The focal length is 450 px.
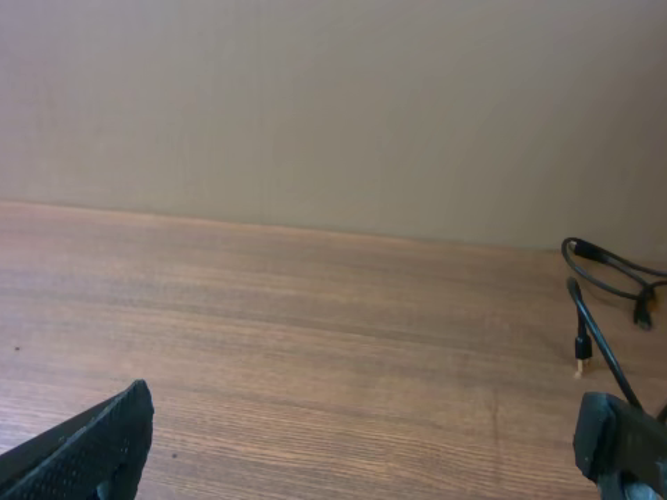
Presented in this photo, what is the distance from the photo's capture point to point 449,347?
414 millimetres

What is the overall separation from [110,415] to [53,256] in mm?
564

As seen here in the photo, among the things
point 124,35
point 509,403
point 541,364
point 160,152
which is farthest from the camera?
point 160,152

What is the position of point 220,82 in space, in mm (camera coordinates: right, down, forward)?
(-145, -216, 593)

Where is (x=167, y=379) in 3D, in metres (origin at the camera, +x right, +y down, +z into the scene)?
(-0.133, 0.105, 0.374)

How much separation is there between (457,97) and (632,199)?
0.267 metres

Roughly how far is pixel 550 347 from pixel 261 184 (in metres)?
0.425

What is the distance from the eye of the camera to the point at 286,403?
0.350m

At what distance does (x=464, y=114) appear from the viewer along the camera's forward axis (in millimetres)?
552

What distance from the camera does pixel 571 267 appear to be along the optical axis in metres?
0.562

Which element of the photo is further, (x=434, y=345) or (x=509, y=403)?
(x=434, y=345)

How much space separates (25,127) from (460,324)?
0.656 metres

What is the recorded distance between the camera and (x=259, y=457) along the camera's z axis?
30.6cm

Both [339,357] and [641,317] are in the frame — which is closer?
[339,357]

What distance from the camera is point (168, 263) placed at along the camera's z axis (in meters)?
0.551

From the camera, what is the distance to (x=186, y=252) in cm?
57.9

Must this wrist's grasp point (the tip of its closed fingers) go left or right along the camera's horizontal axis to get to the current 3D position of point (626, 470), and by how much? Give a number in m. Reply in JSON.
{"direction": "right", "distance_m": 0.045}

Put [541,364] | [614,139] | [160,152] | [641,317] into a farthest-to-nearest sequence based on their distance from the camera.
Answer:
[160,152] > [614,139] > [641,317] > [541,364]

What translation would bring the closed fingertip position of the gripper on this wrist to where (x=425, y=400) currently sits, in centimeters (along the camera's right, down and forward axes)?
(6.6, 8.5, 25.9)

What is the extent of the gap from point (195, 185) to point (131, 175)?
9.6cm

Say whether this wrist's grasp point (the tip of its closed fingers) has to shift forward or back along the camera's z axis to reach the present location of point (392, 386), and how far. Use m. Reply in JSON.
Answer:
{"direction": "forward", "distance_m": 0.273}

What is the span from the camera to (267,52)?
56.6 cm

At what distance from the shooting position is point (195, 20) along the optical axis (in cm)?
56.7

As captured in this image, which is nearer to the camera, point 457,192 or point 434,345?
point 434,345

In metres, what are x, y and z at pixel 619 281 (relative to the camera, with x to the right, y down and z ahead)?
(0.357, 0.039, 0.533)

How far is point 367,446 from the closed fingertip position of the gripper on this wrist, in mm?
243

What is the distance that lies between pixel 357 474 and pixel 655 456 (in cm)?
25.5
